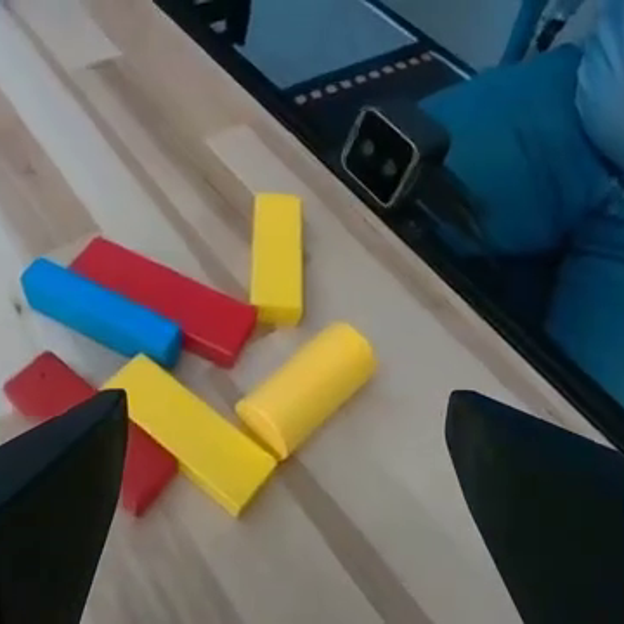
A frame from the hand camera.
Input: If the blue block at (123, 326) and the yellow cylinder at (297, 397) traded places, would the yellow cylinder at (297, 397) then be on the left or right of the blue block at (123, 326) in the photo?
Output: left
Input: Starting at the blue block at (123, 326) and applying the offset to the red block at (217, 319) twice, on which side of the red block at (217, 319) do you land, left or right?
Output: right
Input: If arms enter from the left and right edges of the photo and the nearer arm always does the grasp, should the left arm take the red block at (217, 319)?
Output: yes
